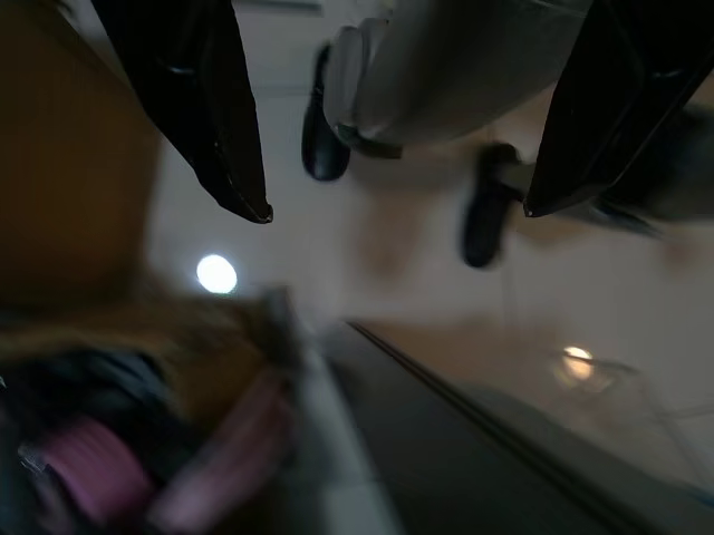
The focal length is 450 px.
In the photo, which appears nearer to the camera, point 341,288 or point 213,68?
point 213,68

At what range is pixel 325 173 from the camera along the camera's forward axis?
60.3cm

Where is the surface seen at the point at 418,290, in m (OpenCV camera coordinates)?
(0.089, 0.041, 0.660)

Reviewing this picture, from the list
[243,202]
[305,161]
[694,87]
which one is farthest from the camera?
[305,161]

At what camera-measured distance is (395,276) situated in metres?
0.654

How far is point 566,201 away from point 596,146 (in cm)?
1.8

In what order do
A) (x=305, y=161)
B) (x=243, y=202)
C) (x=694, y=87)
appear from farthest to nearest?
(x=305, y=161), (x=243, y=202), (x=694, y=87)

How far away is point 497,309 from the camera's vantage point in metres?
0.667

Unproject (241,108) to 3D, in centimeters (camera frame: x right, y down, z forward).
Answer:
(-2.1, -2.8, 8.3)

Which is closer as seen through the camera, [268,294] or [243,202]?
[243,202]

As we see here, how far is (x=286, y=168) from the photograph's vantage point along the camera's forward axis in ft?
2.122

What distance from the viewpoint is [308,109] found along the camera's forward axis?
60.8cm

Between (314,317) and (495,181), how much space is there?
1.044 ft

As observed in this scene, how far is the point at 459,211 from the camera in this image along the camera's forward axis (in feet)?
2.177

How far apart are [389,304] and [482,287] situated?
0.139m

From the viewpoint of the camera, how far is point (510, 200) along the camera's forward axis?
0.644 m

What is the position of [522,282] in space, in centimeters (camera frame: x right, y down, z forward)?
(24.1, 2.9, 66.0)

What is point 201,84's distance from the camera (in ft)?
0.227

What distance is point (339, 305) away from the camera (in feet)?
2.123

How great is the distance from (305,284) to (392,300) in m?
0.127

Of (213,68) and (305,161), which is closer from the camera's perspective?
(213,68)

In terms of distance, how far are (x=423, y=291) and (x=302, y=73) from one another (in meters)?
0.355
